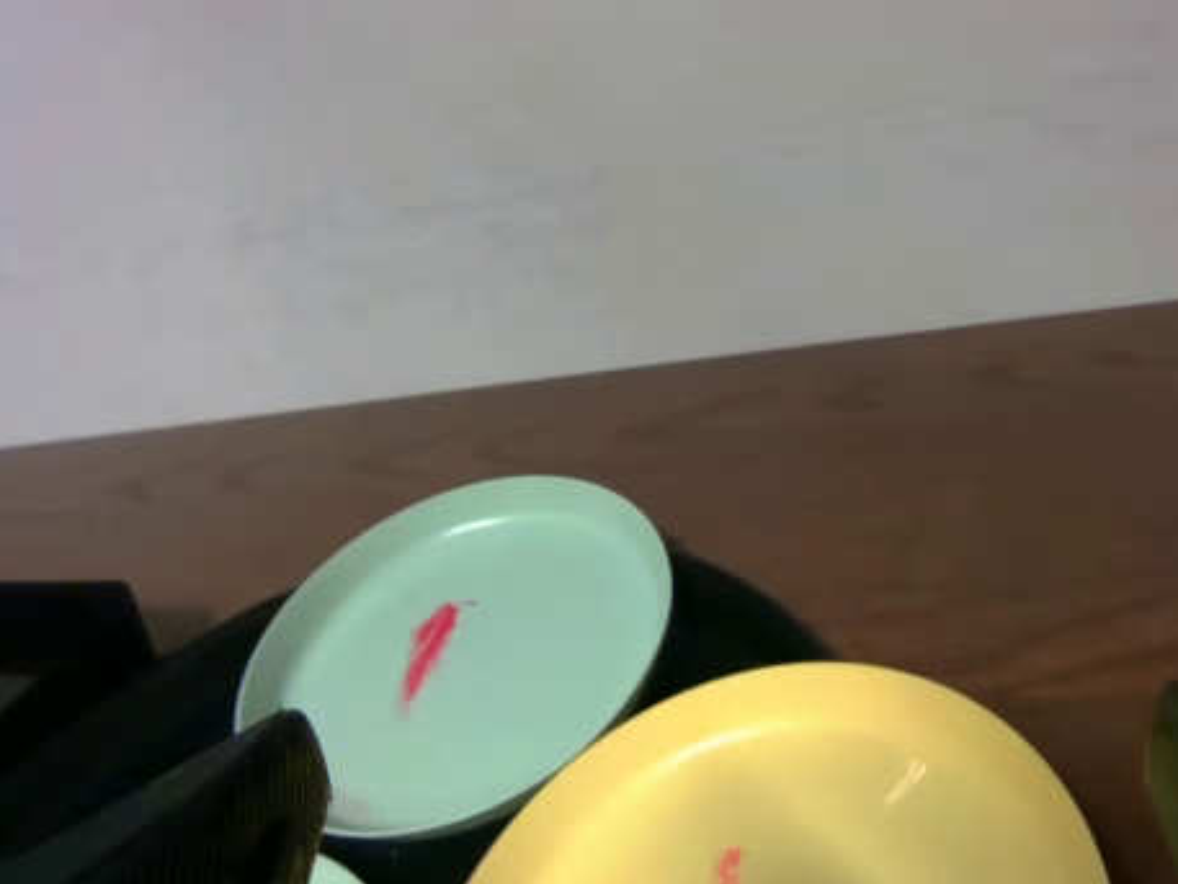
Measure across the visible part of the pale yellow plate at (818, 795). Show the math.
Actual size ≈ 16.5 cm
Edges: (537, 795), (1068, 795)
Size in the image = 1068 − 537 = 531 px
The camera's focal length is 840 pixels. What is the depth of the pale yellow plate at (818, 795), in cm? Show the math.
Depth = focal length × actual size / size in the image = 840 × 16.5 / 531 = 26.1 cm
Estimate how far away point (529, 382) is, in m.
0.63
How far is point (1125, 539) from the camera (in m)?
0.38
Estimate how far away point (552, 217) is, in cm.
55.7
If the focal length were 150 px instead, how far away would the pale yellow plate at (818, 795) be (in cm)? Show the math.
Depth = focal length × actual size / size in the image = 150 × 16.5 / 531 = 4.7 cm
